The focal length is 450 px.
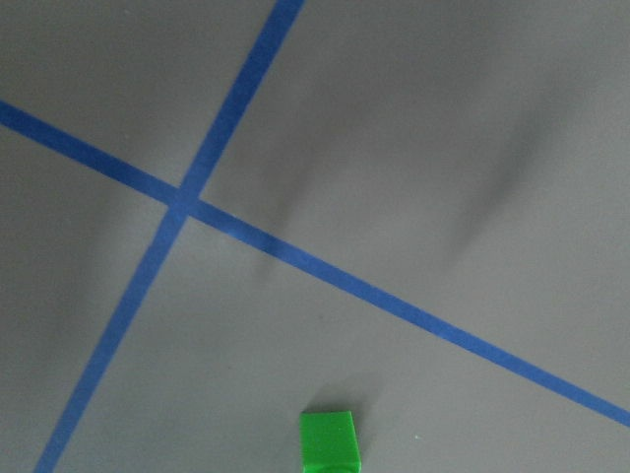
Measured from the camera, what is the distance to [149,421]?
0.860 ft

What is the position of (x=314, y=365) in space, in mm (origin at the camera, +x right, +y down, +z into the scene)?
(-1, 74, 257)

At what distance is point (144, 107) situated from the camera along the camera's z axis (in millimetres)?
195

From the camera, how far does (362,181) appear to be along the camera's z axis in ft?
0.713

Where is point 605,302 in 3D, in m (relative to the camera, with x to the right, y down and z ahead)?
(0.166, 0.038, 0.260)

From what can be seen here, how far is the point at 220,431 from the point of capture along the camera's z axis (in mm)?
270

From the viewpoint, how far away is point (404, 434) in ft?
0.937

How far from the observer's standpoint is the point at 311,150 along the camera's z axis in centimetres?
20.9

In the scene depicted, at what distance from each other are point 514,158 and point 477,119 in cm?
2.8

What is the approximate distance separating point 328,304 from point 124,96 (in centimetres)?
13.9

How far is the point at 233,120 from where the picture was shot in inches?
7.89

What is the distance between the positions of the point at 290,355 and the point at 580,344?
0.172 m

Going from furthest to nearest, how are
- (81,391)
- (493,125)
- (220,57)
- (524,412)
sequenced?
(524,412) → (81,391) → (493,125) → (220,57)

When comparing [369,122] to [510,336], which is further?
[510,336]

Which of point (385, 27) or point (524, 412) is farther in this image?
point (524, 412)

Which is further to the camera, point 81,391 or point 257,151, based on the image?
point 81,391

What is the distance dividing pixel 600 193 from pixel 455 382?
0.132 metres

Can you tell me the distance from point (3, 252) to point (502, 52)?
0.246 m

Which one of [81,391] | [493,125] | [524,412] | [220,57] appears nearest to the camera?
[220,57]

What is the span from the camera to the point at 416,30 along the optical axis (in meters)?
0.193

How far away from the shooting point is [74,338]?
23.6 centimetres

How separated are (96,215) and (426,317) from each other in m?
0.177

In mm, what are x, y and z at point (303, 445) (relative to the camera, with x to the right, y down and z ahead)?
(-7, 117, 252)
